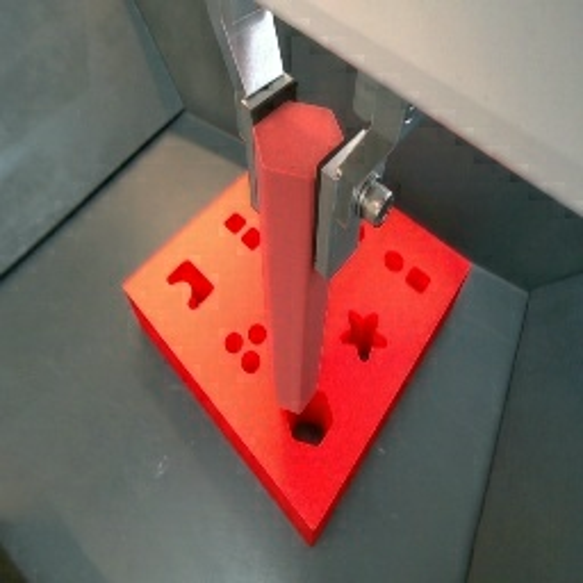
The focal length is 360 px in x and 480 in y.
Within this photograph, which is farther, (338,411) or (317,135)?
(338,411)

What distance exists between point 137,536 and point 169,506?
0.091 ft

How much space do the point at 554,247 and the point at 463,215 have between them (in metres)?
0.085

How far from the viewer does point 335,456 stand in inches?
9.92

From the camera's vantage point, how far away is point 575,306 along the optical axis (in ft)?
1.056

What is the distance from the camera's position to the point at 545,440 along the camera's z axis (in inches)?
10.66

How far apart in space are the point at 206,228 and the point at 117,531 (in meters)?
0.213

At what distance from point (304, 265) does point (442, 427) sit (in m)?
0.231

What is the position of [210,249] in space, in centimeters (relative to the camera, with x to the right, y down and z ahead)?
(-7.2, -3.1, 34.5)

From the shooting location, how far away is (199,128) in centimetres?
52.4

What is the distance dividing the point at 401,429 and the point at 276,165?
248 mm

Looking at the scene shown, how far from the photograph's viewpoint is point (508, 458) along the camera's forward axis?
28.2cm

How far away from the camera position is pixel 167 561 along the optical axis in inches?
10.56

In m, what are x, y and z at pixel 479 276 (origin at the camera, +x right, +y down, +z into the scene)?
(0.213, -0.012, 0.387)

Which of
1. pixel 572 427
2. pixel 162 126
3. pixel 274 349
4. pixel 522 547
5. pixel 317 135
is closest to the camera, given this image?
pixel 317 135

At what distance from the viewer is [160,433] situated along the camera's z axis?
31.4 cm

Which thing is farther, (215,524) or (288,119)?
(215,524)

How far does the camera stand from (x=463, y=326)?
0.358m

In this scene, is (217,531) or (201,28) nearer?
(217,531)

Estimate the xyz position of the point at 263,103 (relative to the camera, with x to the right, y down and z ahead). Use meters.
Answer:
(-0.008, -0.054, 0.137)

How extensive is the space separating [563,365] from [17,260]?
56.1 cm

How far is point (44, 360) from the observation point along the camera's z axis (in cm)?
35.1

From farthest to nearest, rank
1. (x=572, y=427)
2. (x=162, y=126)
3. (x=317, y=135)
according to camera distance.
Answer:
(x=162, y=126) > (x=572, y=427) > (x=317, y=135)
